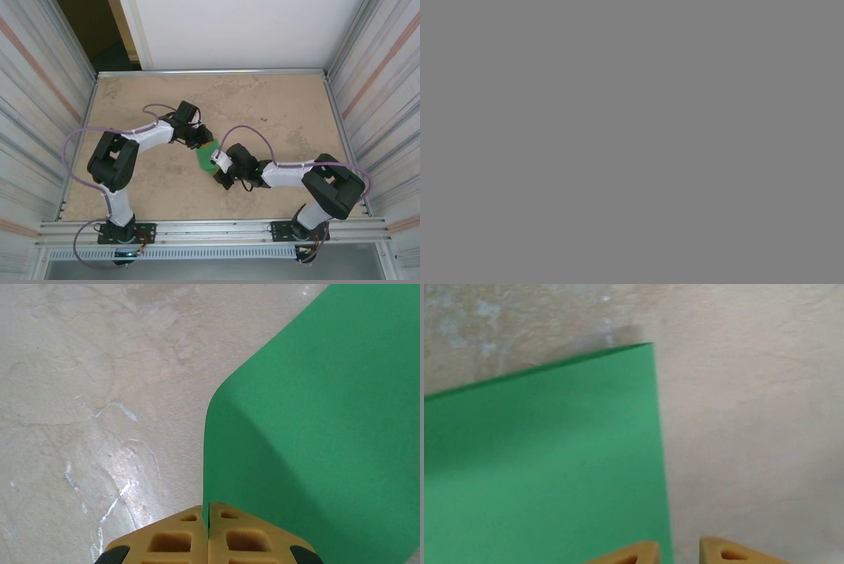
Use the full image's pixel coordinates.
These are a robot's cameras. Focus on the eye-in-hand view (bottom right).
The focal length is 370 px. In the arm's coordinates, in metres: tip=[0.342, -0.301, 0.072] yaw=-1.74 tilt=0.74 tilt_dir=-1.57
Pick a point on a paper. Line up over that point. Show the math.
Paper: pixel (515, 478)
Going straight down, the gripper lands at: (575, 477)
Offset right in the image ≈ -0.019 m
Offset up in the image ≈ 0.006 m
Image right, in the arm's axes = (cos(yaw), sin(yaw)) = (cos(-1.74), sin(-1.74)) = (-0.168, -0.986)
Image up, in the arm's axes = (-sin(yaw), cos(yaw)) = (0.986, -0.168)
Move = offset right × image right + offset up × image up = -0.019 × (-0.168, -0.986) + 0.006 × (0.986, -0.168) = (0.009, 0.018) m
Goal = tip + move = (0.342, -0.301) + (0.009, 0.018) = (0.351, -0.283) m
Distance to move = √(0.009² + 0.018²) = 0.02012 m
Lined up already (within 0.02 m)? 0.02012 ≥ 0.02, so no
